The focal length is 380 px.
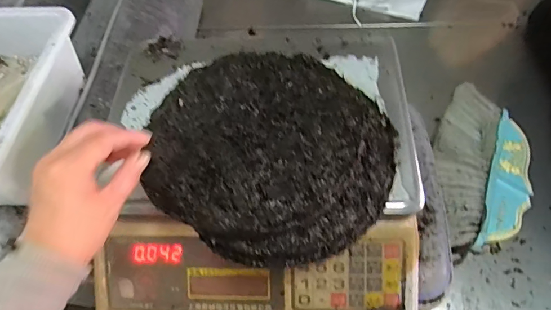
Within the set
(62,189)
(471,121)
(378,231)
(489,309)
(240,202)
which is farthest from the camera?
(471,121)

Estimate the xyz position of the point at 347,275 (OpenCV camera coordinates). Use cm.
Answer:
(7.0, 11.8, 37.5)

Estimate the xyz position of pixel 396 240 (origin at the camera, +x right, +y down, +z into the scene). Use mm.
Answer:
(115, 82, 366)

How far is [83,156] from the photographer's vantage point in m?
0.263

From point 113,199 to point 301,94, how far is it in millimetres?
193

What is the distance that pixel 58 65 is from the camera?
50.3 centimetres

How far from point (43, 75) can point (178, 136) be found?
0.785 ft

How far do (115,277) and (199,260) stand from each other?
88 millimetres

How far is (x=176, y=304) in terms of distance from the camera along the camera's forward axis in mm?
392

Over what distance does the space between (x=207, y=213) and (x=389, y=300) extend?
20.2 centimetres

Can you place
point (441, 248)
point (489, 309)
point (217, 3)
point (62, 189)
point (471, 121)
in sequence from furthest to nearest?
point (217, 3) > point (471, 121) > point (489, 309) > point (441, 248) > point (62, 189)

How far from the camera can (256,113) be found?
36.5 cm

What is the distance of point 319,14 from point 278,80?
2.029ft

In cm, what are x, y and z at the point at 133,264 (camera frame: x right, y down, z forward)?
(-14.5, 11.2, 39.1)

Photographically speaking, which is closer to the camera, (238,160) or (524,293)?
(238,160)

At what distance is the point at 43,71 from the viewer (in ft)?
1.551

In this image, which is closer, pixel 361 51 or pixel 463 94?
pixel 361 51

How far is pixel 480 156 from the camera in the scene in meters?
0.641

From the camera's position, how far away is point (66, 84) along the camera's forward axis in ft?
1.809

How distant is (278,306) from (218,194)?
0.144m

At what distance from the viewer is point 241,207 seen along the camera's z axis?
31.2cm

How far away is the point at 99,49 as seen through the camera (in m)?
0.625

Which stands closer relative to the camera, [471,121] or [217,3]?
[471,121]
